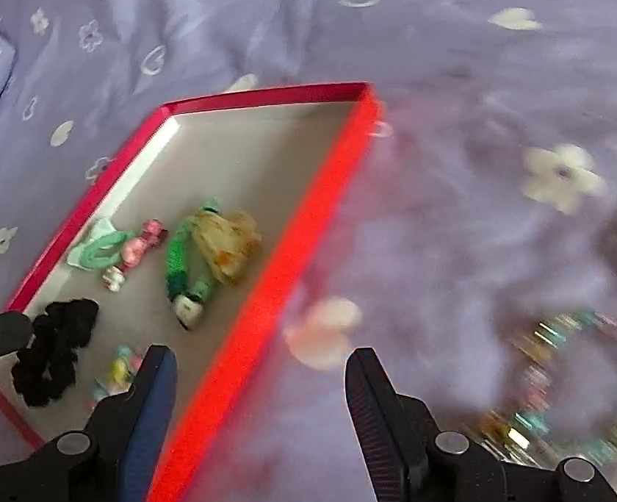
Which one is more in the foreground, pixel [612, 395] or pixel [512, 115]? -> pixel [612, 395]
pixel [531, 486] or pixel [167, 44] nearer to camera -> pixel [531, 486]
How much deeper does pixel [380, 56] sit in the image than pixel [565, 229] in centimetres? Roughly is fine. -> 13 cm
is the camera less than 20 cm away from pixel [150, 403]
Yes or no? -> yes
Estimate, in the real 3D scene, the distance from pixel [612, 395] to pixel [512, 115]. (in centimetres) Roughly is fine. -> 17 cm
